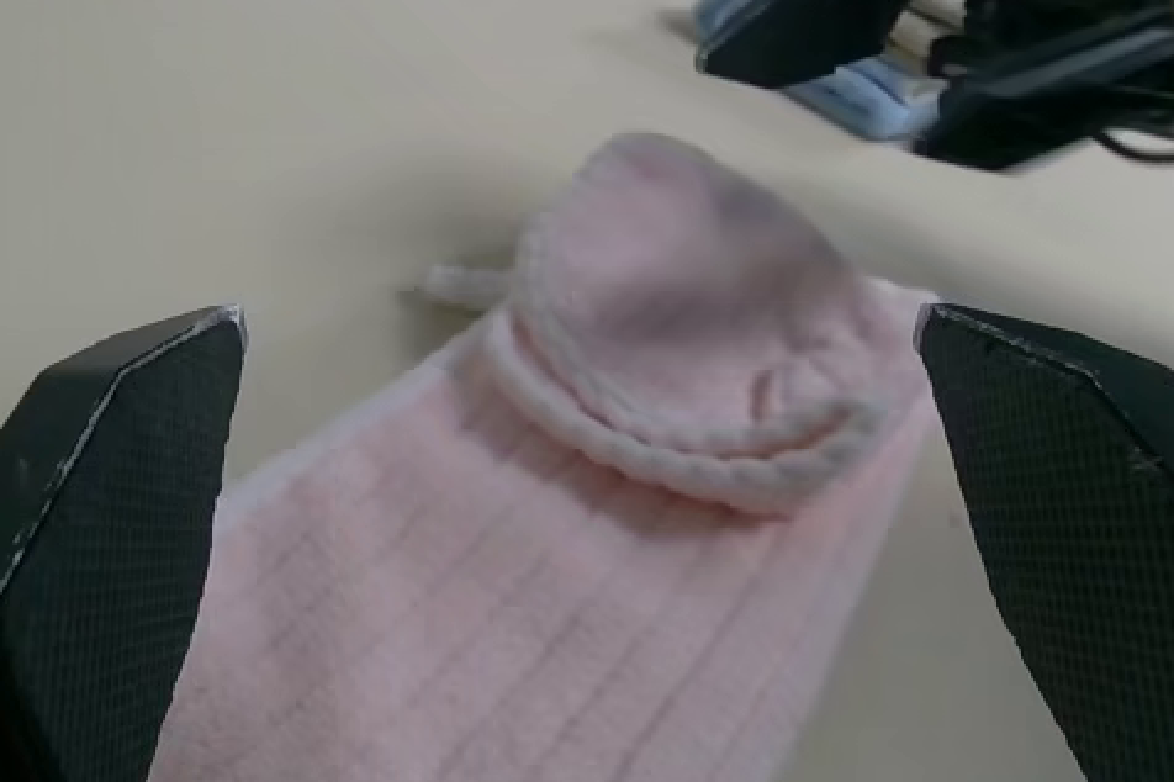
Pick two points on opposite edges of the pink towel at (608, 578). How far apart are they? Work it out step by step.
True size ≈ 12.1 cm
Edges: (302, 448), (826, 672)
Apparent size = sqrt((826 - 302)^2 + (672 - 448)^2) = 570 px
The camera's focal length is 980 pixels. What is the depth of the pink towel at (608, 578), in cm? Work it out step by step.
Distance from the camera = focal length * true size / apparent size = 980 * 12.1 / 570 = 20.8 cm
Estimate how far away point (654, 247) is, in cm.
28.7
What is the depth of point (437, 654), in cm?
18.1
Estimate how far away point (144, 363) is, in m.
0.079
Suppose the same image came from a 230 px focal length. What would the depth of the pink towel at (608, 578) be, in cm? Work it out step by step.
Distance from the camera = focal length * true size / apparent size = 230 * 12.1 / 570 = 4.9 cm
